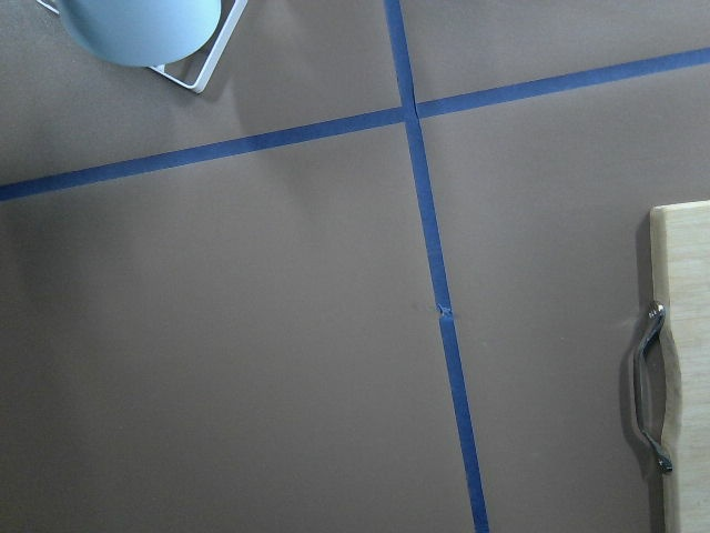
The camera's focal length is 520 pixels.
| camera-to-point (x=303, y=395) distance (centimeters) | 36.0 |
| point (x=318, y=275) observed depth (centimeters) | 35.1 |
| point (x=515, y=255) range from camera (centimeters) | 34.7 |
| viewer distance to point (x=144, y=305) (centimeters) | 35.5 |
